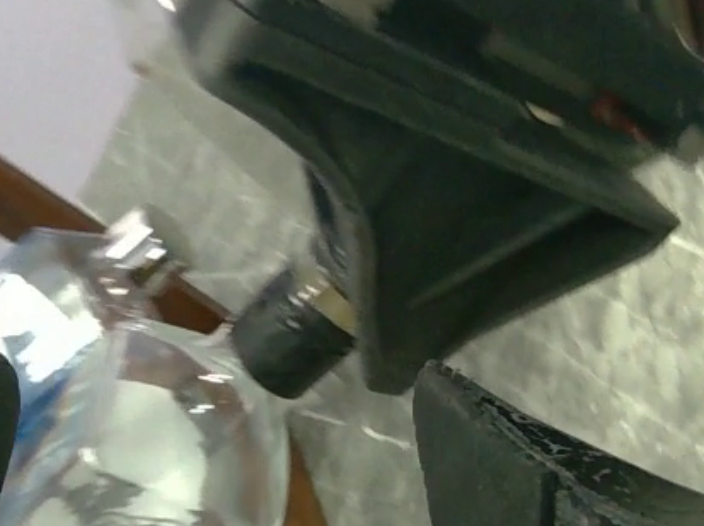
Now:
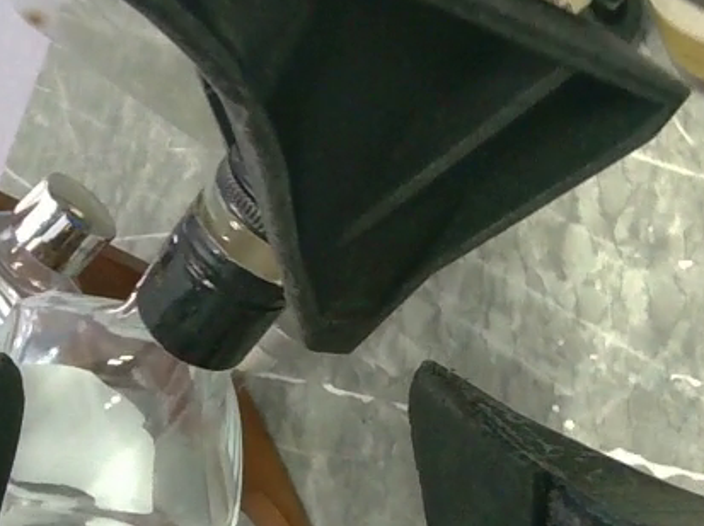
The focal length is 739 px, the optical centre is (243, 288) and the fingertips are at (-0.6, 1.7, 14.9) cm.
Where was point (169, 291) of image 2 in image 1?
[261, 329]
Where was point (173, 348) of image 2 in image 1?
[255, 374]
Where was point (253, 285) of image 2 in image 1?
[330, 332]
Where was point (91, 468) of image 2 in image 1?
[158, 468]
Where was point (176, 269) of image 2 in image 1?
[269, 312]
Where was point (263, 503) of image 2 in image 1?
out of view
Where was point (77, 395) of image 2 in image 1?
[151, 409]
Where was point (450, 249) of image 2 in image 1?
[492, 319]
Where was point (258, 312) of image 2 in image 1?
[327, 354]
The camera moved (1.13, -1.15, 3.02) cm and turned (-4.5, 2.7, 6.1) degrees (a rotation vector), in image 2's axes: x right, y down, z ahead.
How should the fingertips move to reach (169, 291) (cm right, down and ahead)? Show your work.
Same point in image 1: (261, 329)
Lens distortion: small
Corrected for the turn = (261, 329) rotated by (4.5, -2.7, -6.1) degrees = (227, 271)
Shift in x = 227 - 169 = 58 px
Pixels from centre = 227 - 243 = -16 px
Depth = (focal length * move right - pixels from centre * move ahead) / shift = (739 * 1.13 - (-16) * 3.02) / 58 = (835.07 - (-48.32)) / 58 = 883.39 / 58 = 15.2 cm
Right of the camera = (x - centre x) * depth / focal length = (169 - 243) * 15.2 / 739 = -1.5 cm
Down from the camera = (y - centre y) * depth / focal length = (291 - 288) * 15.2 / 739 = 0.1 cm
Offset = (right, down, depth) - fingertips = (-1.5, 0.1, 15.2) - (-0.6, 1.7, 14.9) = (-0.9, -1.6, 0.3) cm
Between the fingers? maybe
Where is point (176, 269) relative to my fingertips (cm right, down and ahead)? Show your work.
Same point in image 1: (269, 312)
Lens distortion: small
Corrected for the turn = (269, 312) rotated by (4.5, -2.7, -6.1) degrees = (234, 253)
Shift in x = 234 - 176 = 58 px
Pixels from centre = 234 - 243 = -9 px
Depth = (focal length * move right - pixels from centre * move ahead) / shift = (739 * 1.13 - (-9) * 3.02) / 58 = (835.07 - (-27.18)) / 58 = 862.25 / 58 = 14.9 cm
Right of the camera = (x - centre x) * depth / focal length = (176 - 243) * 14.9 / 739 = -1.4 cm
Down from the camera = (y - centre y) * depth / focal length = (269 - 288) * 14.9 / 739 = -0.4 cm
Offset = (right, down, depth) - fingertips = (-1.4, -0.4, 14.9) - (-0.6, 1.7, 14.9) = (-0.8, -2.1, 0.0) cm
Between the fingers? no
